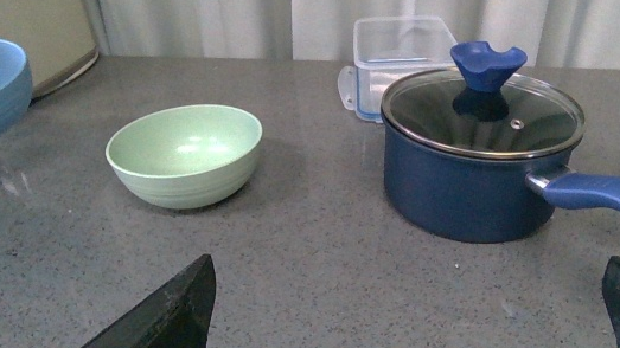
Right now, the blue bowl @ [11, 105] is 446 millimetres from the gripper tips.
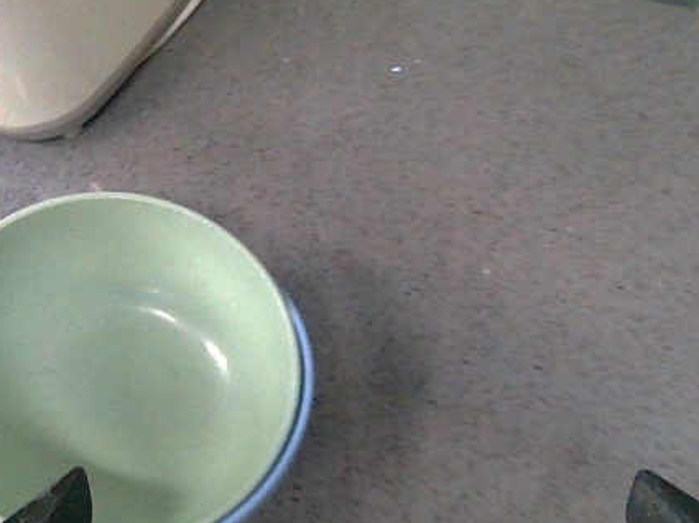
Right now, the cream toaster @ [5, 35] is 324 millimetres from the gripper tips.
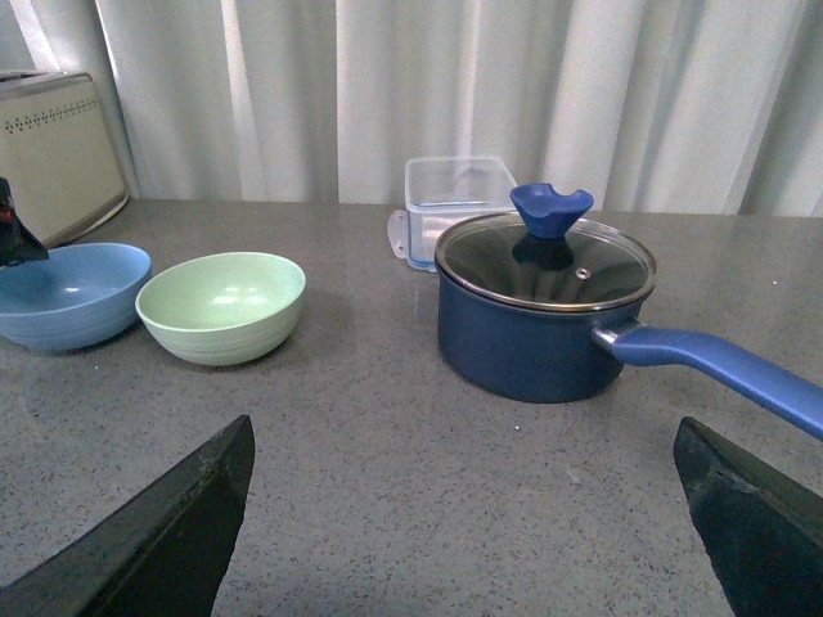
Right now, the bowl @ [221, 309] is 427 millimetres from the gripper tips.
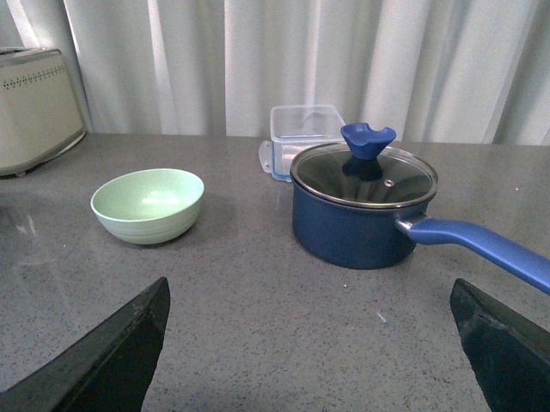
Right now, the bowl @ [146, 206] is 428 millimetres from the gripper tips.
